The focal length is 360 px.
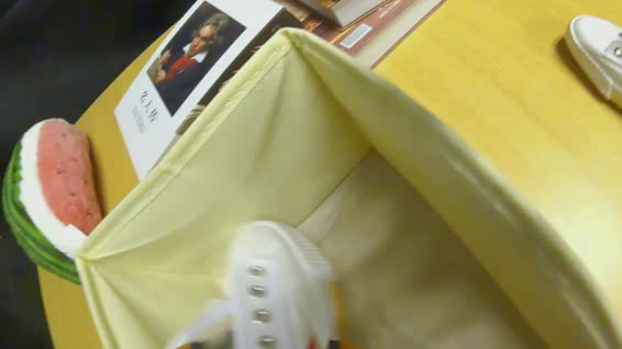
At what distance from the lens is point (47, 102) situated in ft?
1.82

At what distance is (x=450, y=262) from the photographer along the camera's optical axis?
0.839ft

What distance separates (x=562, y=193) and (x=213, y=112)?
0.27 metres

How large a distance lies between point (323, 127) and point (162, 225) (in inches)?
5.18

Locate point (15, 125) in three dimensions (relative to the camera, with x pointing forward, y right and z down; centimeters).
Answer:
(53.3, -57.3, -13.2)

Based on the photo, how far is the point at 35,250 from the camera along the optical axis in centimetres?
37.4

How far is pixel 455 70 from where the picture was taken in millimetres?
320

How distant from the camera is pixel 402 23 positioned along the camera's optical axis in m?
0.33

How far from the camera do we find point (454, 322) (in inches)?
9.34

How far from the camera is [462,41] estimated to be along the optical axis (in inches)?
12.94

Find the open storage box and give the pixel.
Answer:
(211, 217)

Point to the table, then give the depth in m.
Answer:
(519,86), 0.289 m

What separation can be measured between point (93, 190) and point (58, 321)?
0.29 metres

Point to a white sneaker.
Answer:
(277, 327)

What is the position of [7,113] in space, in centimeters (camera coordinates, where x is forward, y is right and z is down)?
(50.6, -57.5, -15.8)

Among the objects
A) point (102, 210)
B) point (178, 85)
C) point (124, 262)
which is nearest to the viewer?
point (124, 262)

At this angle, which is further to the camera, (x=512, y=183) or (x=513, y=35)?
(x=513, y=35)

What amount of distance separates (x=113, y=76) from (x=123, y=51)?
63 millimetres

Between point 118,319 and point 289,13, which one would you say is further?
point 289,13

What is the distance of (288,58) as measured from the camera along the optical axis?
0.625 ft
